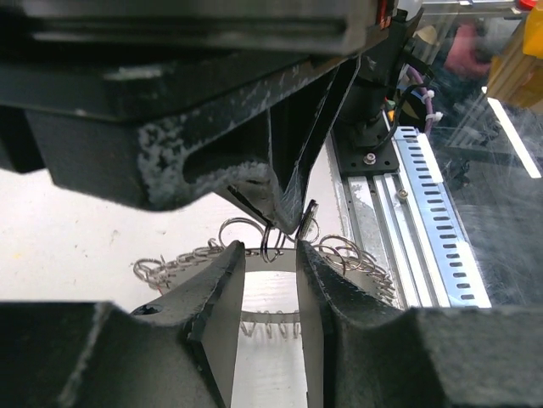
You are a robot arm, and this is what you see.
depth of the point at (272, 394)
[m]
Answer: 0.27 meters
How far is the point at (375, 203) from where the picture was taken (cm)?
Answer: 37 centimeters
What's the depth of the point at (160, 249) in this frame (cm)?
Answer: 33 centimeters
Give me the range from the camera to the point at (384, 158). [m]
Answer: 0.39 meters
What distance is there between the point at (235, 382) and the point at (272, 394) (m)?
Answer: 0.03 meters
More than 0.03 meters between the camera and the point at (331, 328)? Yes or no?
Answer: yes
